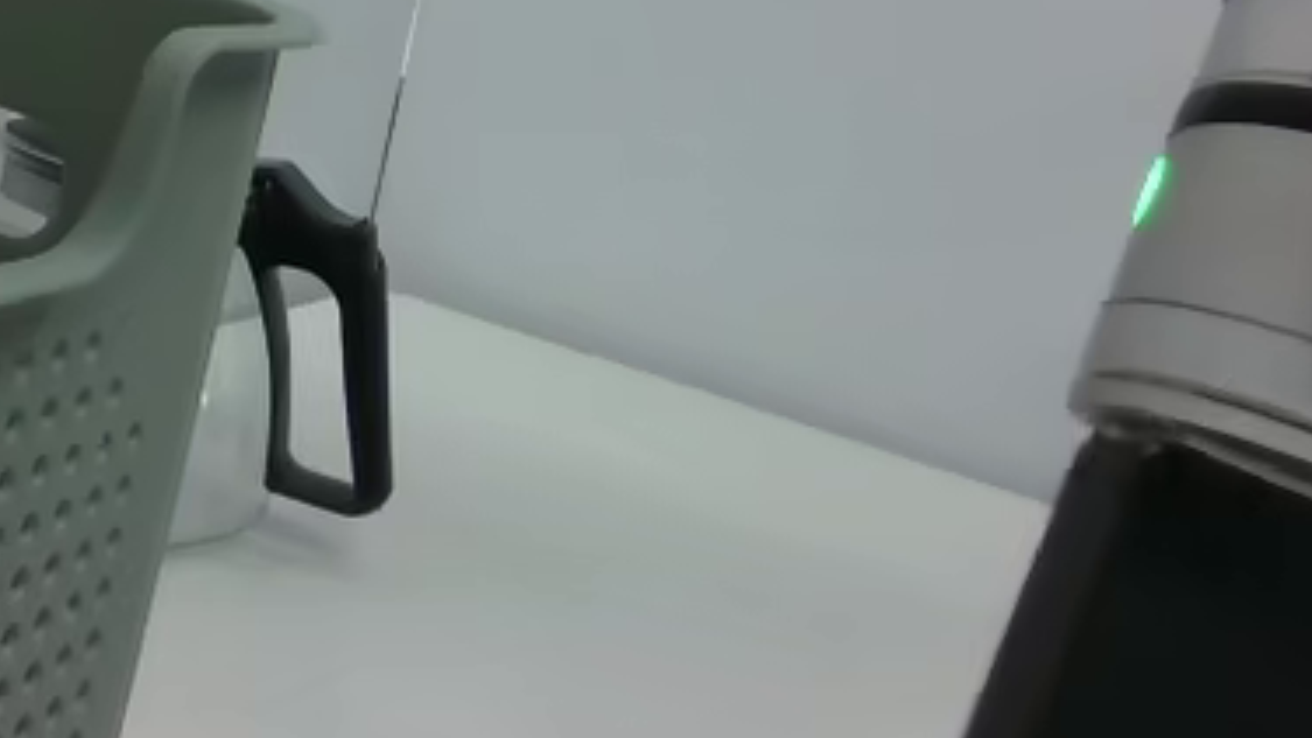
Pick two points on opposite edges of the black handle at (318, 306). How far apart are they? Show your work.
Real size ~ 10.6 cm
Opposite edges: (306, 179), (340, 513)
Apparent size = sqrt((340 - 306)**2 + (513 - 179)**2) = 336 px
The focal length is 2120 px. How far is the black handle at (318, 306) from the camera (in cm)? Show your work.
Distance from the camera = focal length * real size / apparent size = 2120 * 10.6 / 336 = 66.9 cm
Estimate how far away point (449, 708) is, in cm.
58.7
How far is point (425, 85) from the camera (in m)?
1.03
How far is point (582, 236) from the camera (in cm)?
100.9
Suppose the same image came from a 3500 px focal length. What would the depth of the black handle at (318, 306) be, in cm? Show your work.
Distance from the camera = focal length * real size / apparent size = 3500 * 10.6 / 336 = 110.4 cm
